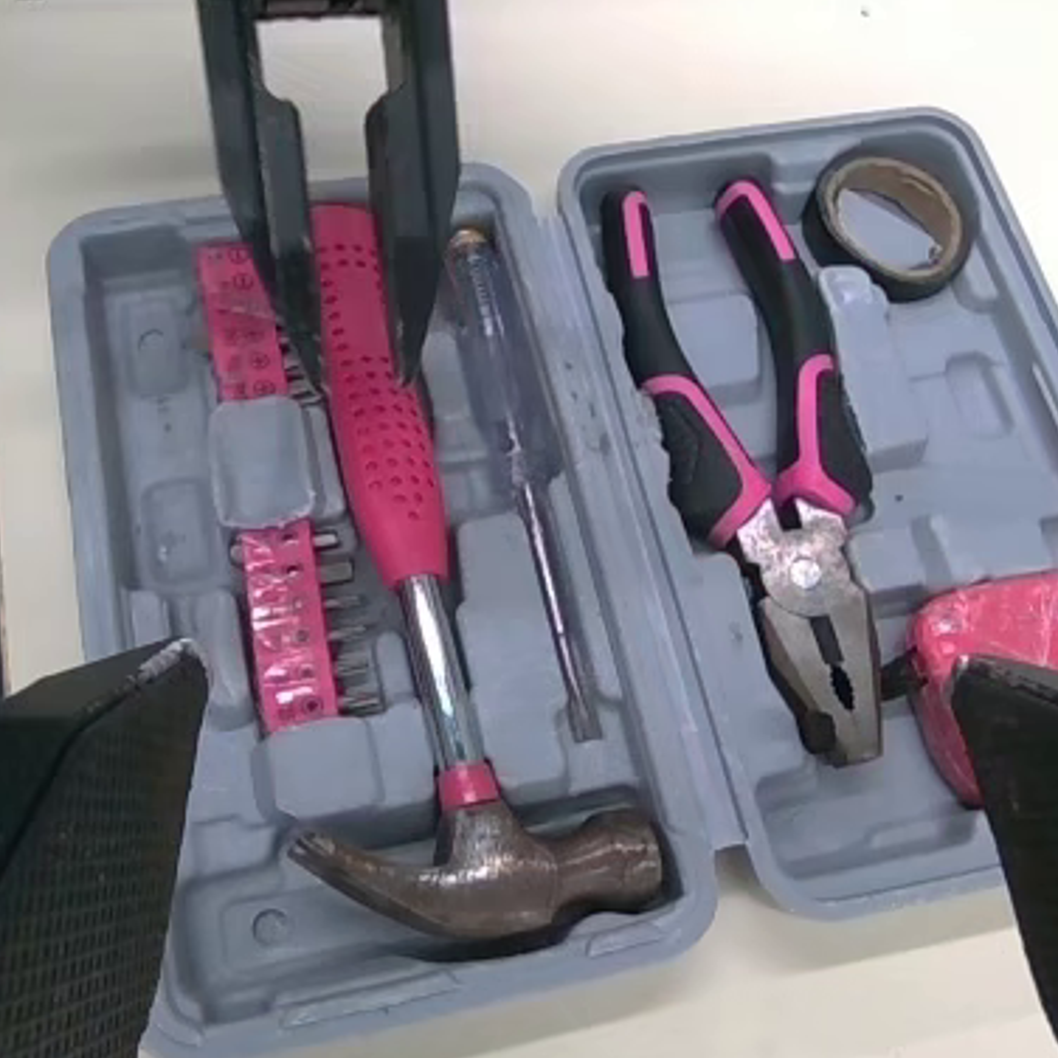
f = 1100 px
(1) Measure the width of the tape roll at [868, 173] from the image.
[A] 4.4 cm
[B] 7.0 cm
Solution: [A]
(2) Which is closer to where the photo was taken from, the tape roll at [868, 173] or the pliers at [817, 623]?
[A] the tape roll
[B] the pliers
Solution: [B]
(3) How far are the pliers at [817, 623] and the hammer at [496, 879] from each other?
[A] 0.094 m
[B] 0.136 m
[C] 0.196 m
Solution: [A]
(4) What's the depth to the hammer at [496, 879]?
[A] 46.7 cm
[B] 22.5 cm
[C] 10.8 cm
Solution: [B]
